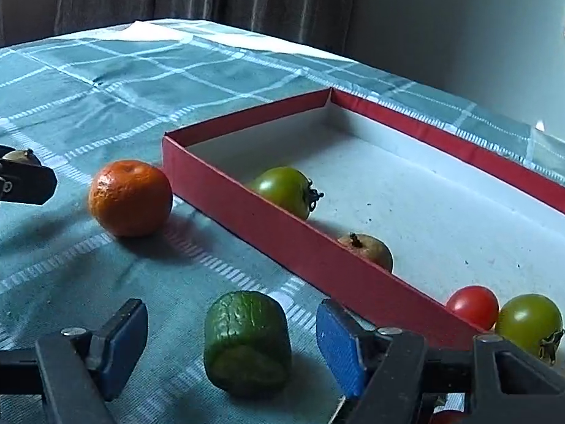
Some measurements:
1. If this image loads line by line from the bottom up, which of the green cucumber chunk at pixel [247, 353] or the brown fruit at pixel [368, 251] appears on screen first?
the green cucumber chunk
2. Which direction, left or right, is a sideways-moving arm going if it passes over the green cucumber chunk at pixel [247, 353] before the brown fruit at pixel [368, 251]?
right
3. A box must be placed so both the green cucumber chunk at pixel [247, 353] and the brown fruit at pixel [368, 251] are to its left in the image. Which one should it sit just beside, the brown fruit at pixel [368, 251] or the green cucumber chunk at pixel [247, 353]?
the brown fruit
